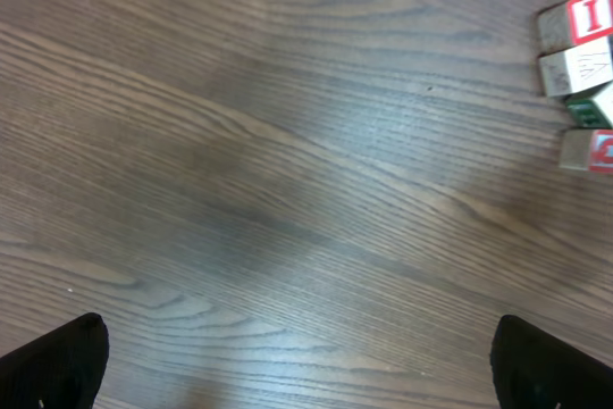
Can you tell how far the cube seen at (596, 151) is from the camera (cm)? -> 26.6 cm
The cube seen at (596, 151), relative to the gripper: left side or right side? -> right
